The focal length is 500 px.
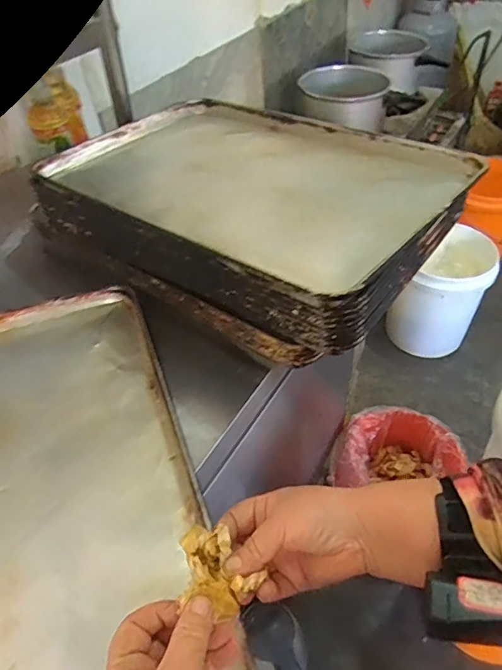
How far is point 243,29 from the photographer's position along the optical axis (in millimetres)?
1650

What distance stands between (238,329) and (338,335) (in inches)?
6.02

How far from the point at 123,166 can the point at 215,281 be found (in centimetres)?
33.9

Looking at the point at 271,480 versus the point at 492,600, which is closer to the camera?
the point at 492,600

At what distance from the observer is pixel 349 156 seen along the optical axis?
0.80 m

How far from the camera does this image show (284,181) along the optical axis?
29.48 inches

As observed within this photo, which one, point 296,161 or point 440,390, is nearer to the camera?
point 296,161

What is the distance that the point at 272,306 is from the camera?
0.61m

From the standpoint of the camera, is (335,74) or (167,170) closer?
(167,170)

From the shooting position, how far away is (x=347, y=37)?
90.51 inches

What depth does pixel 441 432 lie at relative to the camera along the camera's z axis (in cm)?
122.8

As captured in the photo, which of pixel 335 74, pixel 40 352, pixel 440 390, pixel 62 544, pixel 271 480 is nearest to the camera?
pixel 62 544

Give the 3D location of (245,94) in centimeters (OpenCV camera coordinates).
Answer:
(-2.1, -85.4, 178.9)

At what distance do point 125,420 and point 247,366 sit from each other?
0.18m

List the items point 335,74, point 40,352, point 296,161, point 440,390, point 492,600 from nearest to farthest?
1. point 492,600
2. point 40,352
3. point 296,161
4. point 440,390
5. point 335,74

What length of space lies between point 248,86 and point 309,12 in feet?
1.55

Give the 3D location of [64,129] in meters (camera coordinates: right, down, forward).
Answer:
(-0.338, -0.371, 0.911)

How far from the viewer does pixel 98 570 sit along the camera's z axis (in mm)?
510

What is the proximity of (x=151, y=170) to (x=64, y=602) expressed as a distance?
634 mm

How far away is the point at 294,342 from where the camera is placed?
0.63 m

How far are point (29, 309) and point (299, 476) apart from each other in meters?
0.87

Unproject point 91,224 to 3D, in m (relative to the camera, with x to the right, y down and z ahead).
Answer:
(-0.238, -0.165, 0.753)

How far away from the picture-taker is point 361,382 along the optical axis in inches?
64.18
